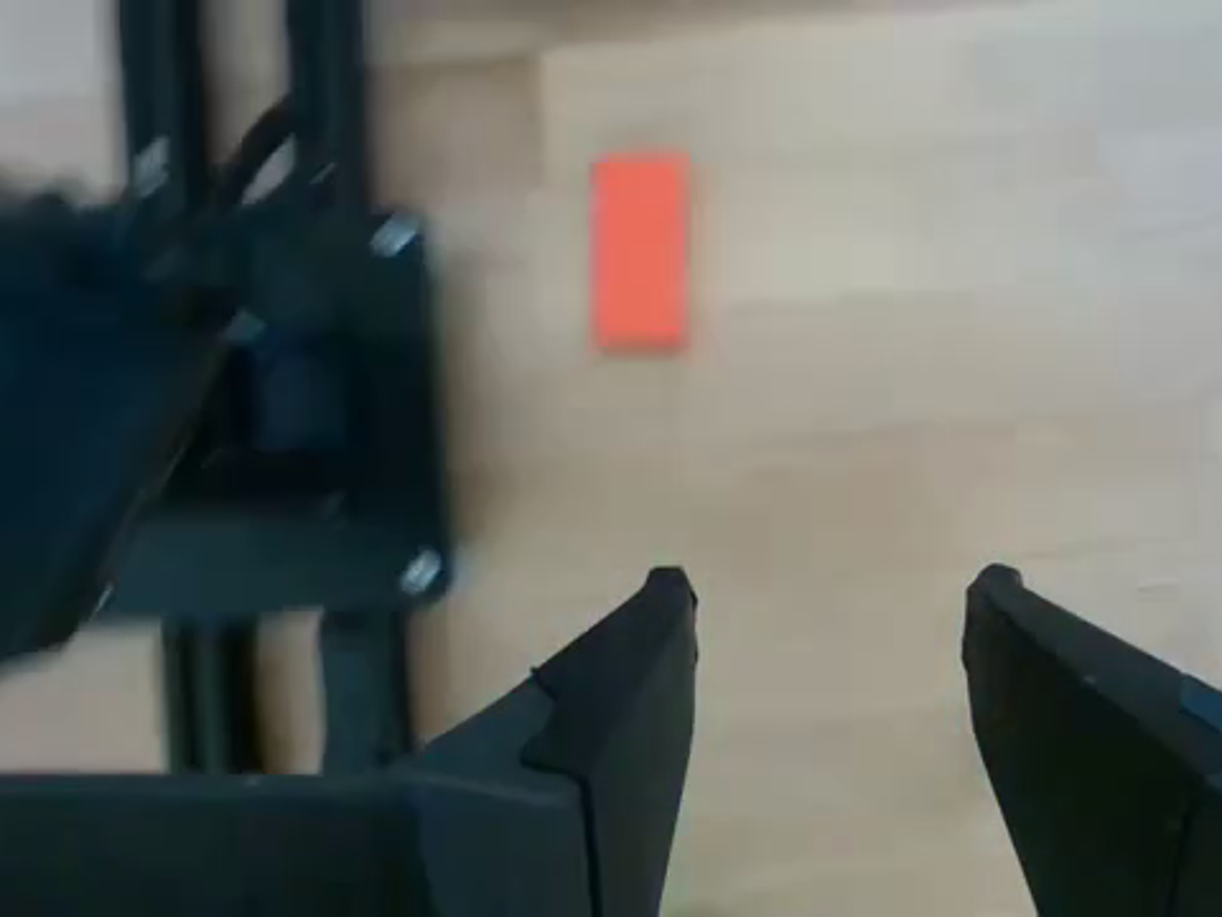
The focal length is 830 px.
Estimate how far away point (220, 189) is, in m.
0.267
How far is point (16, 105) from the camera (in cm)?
28.4
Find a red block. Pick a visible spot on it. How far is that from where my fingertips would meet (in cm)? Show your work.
Where the fingertips would meet: pixel (813, 612), depth ≈ 11.0 cm
Red block: pixel (642, 245), depth ≈ 26.7 cm
Forward = object depth − fingertip depth = 26.7 − 11.0 = 15.7 cm
Right of the fingertips ≈ -4.1 cm
Down from the fingertips ≈ -9.1 cm
Total distance = √(forward² + right² + down²) = √(15.7² + (-4.1)² + (-9.1)²) = 18.6 cm
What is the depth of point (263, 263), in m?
0.254
